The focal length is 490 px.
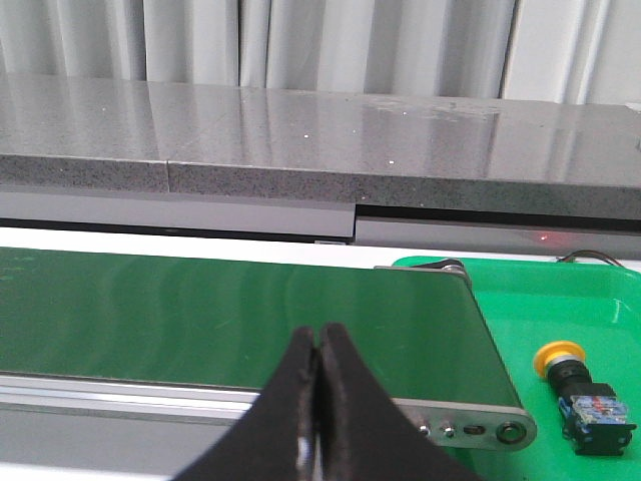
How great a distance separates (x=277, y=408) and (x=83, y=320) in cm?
29.4

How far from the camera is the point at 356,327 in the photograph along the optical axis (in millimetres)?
336

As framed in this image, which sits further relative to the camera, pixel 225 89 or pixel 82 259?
pixel 225 89

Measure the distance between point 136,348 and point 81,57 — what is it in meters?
1.041

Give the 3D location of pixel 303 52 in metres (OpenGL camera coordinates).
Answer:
(-0.030, 0.403, -1.132)

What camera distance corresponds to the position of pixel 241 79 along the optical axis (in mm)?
1135

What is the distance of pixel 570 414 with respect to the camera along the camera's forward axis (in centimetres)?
33.6

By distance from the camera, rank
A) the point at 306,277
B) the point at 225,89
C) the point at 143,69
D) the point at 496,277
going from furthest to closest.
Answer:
the point at 143,69 > the point at 225,89 > the point at 496,277 > the point at 306,277

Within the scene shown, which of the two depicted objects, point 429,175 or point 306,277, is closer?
point 306,277

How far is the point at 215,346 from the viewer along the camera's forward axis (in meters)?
0.310

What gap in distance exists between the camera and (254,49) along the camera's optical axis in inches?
43.27

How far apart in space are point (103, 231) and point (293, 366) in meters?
0.594

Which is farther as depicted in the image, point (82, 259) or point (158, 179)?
point (158, 179)

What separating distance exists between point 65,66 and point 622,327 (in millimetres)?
1186

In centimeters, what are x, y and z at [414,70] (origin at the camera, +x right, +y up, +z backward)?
(22.0, 35.9, -112.3)

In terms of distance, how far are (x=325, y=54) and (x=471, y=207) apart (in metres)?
0.702

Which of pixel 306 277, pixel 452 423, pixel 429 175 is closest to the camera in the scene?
pixel 452 423

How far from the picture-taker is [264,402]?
0.080m

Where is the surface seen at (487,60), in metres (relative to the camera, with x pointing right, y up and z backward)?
(0.380, 0.376, -1.111)

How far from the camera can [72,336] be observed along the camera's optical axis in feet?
1.031

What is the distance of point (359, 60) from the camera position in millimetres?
1099

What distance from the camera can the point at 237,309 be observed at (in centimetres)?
34.9

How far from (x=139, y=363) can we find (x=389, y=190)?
35.7 centimetres
